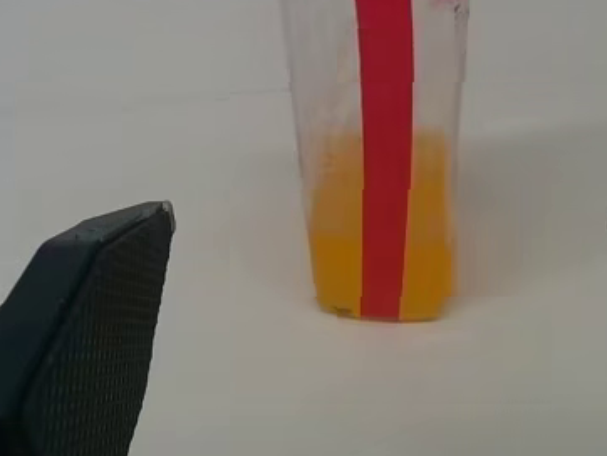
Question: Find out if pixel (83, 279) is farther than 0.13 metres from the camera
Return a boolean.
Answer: False

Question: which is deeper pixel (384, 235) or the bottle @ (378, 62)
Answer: pixel (384, 235)

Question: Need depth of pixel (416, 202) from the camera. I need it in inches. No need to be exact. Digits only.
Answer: 7

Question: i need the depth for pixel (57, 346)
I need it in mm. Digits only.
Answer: 66

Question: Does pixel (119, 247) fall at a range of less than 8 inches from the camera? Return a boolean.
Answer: True

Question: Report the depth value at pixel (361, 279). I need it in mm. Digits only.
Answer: 191

